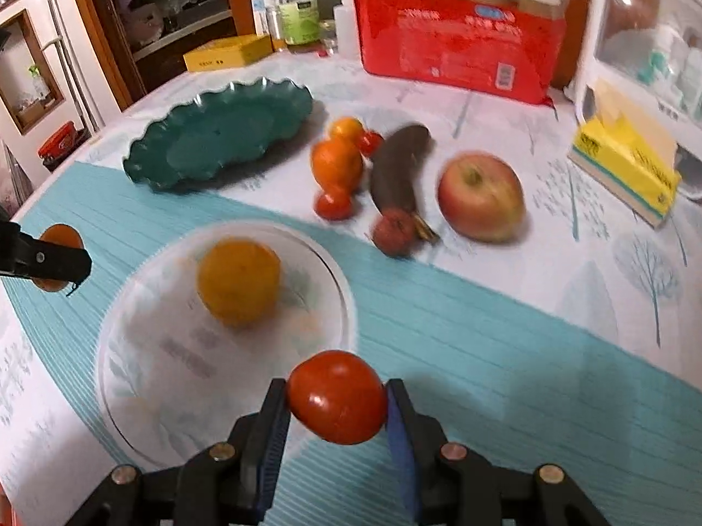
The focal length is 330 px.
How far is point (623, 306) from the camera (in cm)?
19.6
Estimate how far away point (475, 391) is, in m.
0.182
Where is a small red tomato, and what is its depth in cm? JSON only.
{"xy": [336, 397], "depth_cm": 10.3}
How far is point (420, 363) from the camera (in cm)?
19.5
